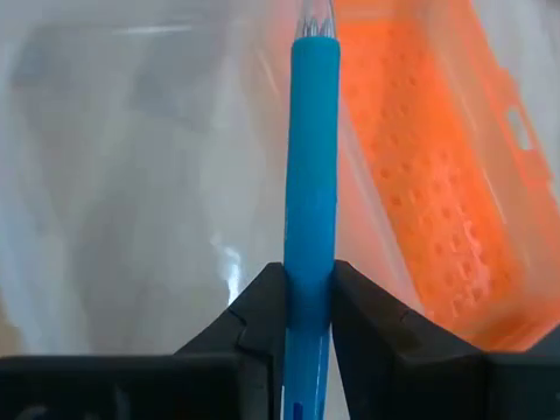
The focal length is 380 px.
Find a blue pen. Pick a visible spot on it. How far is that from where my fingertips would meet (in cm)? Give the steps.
Where the fingertips would meet: at (304, 277), depth ≈ 10.9 cm
Blue pen: at (312, 175), depth ≈ 9.2 cm
Forward = object depth − fingertip depth = 9.2 − 10.9 = -1.7 cm
Right of the fingertips ≈ 0.0 cm
Down from the fingertips ≈ -2.7 cm
Distance = √(forward² + right² + down²) = √((-1.7)² + 0.0² + (-2.7)²) = 3.2 cm
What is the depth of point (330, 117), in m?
0.09
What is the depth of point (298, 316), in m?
0.09
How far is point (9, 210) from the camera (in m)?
0.14
